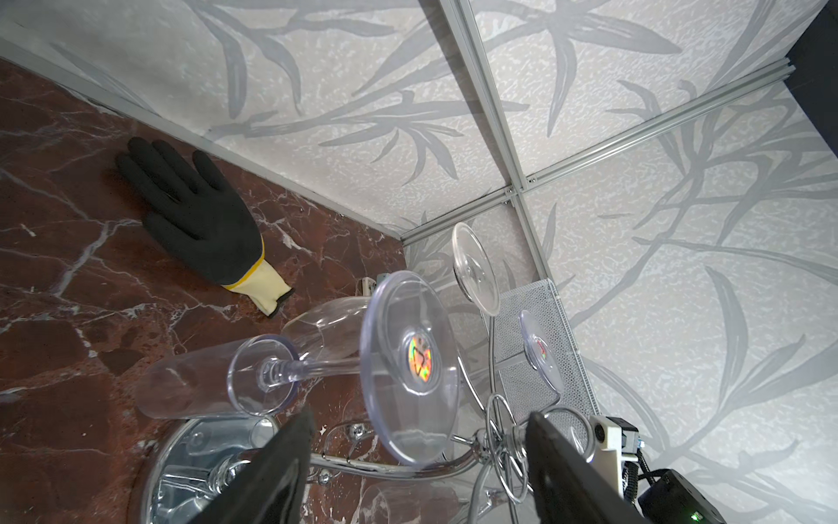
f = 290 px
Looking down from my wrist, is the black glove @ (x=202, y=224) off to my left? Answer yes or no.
Yes

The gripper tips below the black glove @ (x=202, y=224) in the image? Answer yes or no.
Yes.

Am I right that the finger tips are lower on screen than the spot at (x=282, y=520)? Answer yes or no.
No.

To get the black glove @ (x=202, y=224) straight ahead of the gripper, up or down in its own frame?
Move down.

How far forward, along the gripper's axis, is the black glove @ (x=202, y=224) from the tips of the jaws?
279 millimeters from the fingertips.

